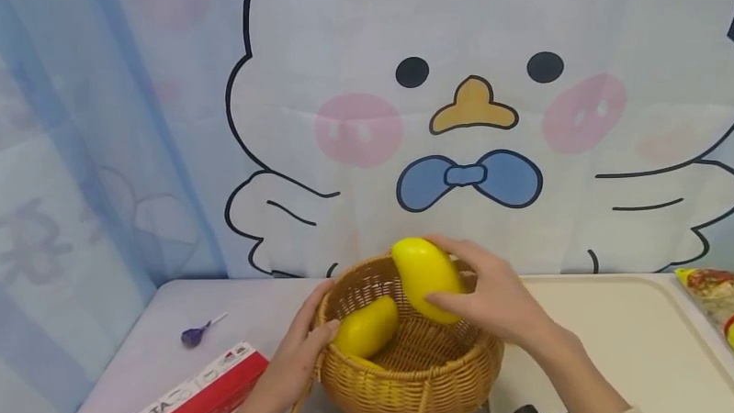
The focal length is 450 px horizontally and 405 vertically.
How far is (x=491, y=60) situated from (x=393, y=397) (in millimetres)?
448

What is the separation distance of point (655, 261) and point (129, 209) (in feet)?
2.75

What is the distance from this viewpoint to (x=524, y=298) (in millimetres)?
442

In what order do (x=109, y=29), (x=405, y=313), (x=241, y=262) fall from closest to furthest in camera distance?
(x=109, y=29)
(x=405, y=313)
(x=241, y=262)

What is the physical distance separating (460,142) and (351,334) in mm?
323

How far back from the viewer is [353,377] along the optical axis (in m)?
0.48

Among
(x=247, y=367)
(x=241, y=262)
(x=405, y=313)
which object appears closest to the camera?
(x=247, y=367)

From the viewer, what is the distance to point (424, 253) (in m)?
0.51

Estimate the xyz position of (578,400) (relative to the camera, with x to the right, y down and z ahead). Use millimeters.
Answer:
(186, 188, 397)

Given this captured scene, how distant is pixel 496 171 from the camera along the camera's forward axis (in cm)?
64.6

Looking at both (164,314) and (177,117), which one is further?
(164,314)

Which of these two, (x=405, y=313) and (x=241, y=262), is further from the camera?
(x=241, y=262)

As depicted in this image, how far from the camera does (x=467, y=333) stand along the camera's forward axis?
0.61 metres

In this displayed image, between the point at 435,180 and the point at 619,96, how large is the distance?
10.50 inches

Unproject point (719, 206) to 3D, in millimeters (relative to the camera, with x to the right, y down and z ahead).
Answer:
(507, 0, 632)

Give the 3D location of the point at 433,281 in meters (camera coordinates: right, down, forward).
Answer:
(0.074, 0.092, 0.498)

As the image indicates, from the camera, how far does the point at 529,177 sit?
61.8 centimetres

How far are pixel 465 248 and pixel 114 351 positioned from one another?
0.55 metres

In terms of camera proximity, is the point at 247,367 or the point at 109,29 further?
the point at 247,367

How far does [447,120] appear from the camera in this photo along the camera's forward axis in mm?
591

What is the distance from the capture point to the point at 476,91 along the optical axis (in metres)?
0.58

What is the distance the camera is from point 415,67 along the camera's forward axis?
527mm

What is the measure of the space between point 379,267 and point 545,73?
35.8 centimetres
